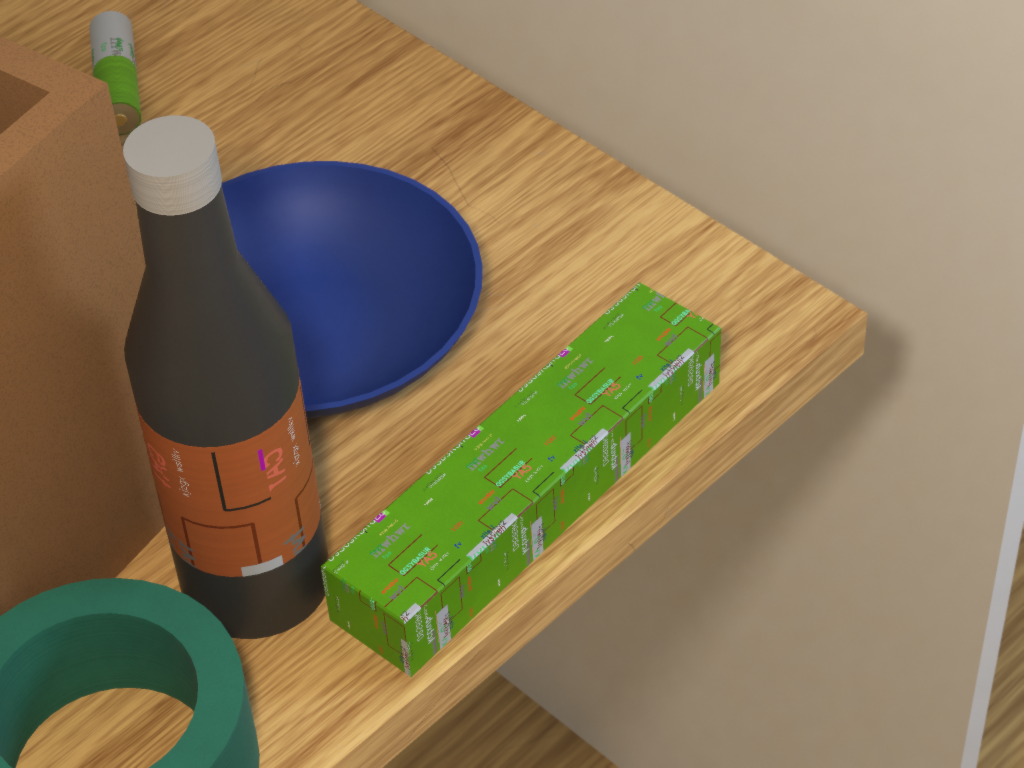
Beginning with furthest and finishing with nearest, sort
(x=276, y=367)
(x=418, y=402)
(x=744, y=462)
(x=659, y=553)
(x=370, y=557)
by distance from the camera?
(x=659, y=553) → (x=744, y=462) → (x=418, y=402) → (x=370, y=557) → (x=276, y=367)

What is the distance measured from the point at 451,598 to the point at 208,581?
0.304ft

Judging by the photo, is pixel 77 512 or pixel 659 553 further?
pixel 659 553

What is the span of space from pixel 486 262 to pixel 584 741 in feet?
2.830

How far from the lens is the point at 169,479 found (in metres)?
0.848

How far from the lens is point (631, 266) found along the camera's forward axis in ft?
3.411

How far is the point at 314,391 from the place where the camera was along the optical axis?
3.252ft

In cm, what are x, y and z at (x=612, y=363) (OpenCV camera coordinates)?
(4.1, -0.8, 95.2)

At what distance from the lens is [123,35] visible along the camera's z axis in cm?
113.5

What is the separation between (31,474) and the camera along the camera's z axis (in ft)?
2.801

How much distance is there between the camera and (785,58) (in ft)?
3.873

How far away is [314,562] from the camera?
35.48 inches

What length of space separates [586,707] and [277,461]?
0.991 metres

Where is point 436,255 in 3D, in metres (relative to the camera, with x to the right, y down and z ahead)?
(-0.033, -0.057, 1.025)

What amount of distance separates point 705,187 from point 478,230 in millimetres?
268

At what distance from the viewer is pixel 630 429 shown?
3.089 ft

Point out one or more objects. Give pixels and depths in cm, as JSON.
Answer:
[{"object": "box", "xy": [521, 478], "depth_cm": 91.2}, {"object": "battery", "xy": [117, 66], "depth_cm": 111.6}]

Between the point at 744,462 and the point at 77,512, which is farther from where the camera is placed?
the point at 744,462
